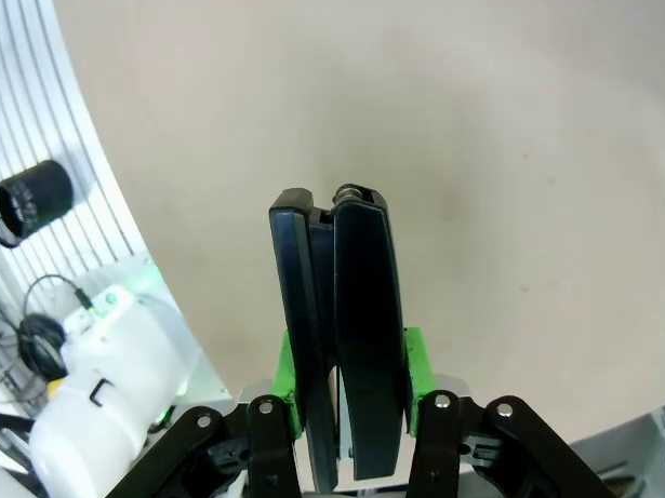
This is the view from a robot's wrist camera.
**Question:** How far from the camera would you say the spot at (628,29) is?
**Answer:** approx. 7.1 in

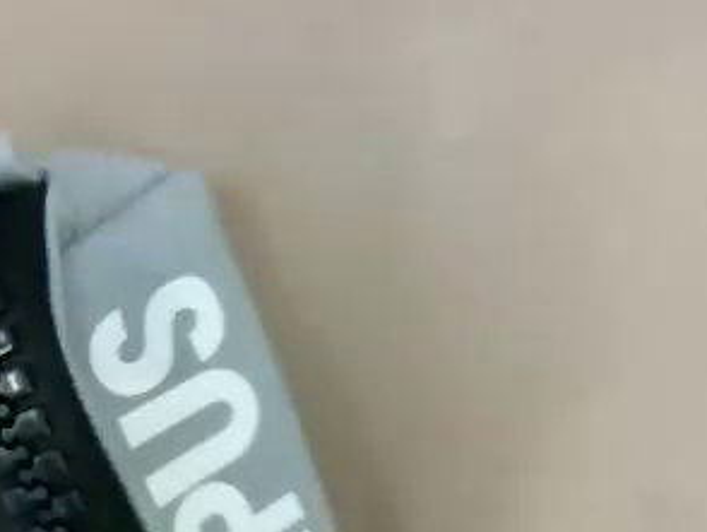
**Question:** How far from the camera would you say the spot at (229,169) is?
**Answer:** approx. 9.0 in

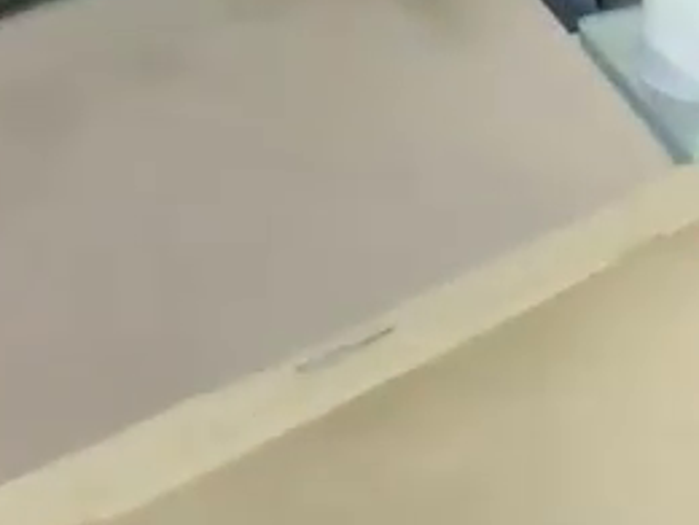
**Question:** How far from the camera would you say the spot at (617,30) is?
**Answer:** approx. 32.9 in

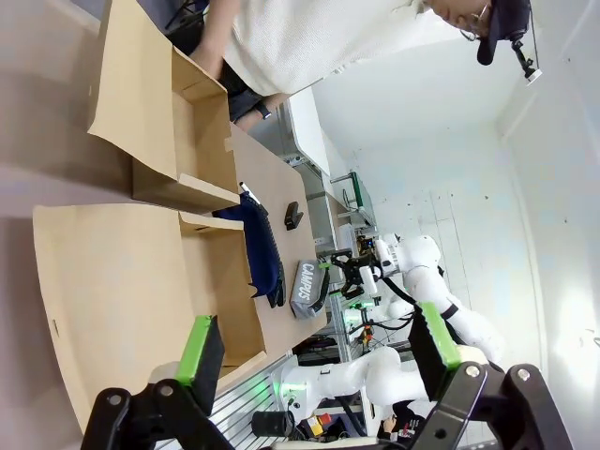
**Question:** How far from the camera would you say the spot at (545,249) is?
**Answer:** approx. 102.8 in

